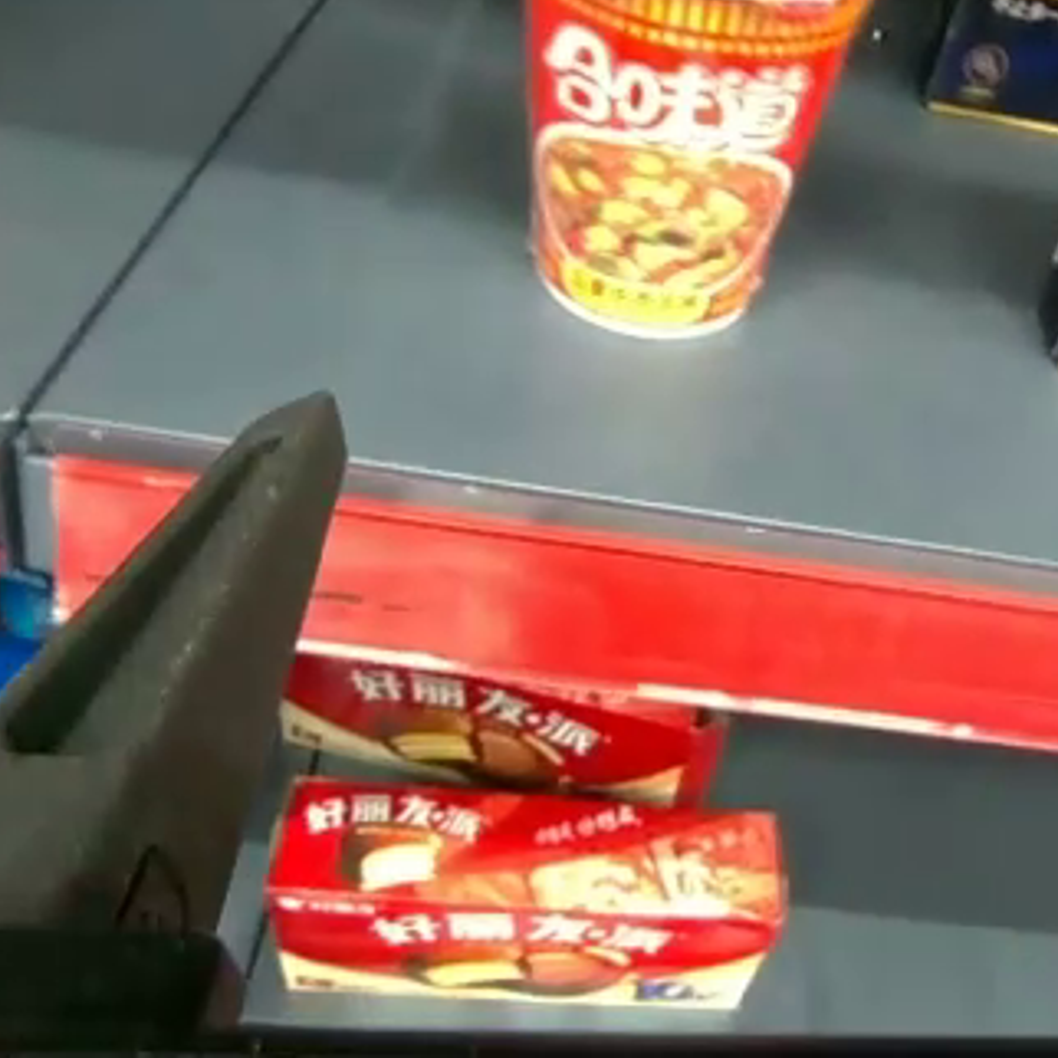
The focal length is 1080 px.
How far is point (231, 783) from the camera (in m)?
0.091
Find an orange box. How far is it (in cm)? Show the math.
Position in the image: (497, 895)
Opposite edges: (271, 883), (783, 906)
Span in pixels = √((783 - 271)² + (906 - 883)²) = 513 px
True span ≈ 25.0 cm
Depth = focal length · true span / span in pixels = 1080 · 25.0 / 513 = 52.6 cm
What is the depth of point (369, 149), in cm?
36.8
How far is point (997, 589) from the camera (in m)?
0.277
